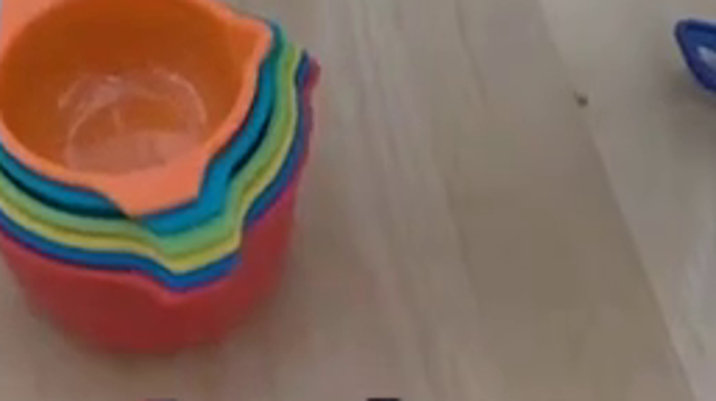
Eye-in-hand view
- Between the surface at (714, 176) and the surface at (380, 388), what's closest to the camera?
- the surface at (380, 388)
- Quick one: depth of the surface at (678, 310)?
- approx. 25.4 centimetres
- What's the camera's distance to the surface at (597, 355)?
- approx. 24.4 centimetres
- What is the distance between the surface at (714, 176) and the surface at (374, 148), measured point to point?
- approx. 9.5 centimetres
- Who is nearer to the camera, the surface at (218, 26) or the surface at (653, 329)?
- the surface at (218, 26)
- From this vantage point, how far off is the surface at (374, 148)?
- approx. 27.6 centimetres
